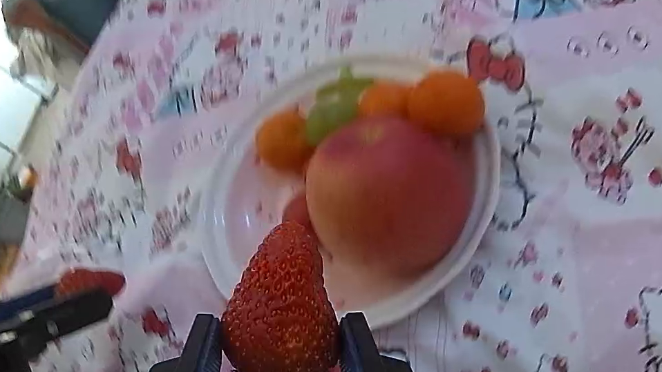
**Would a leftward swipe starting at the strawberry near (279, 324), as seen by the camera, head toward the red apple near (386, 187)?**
no

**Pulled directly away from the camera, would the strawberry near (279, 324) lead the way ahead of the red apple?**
no

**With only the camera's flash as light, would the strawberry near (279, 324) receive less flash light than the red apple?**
no

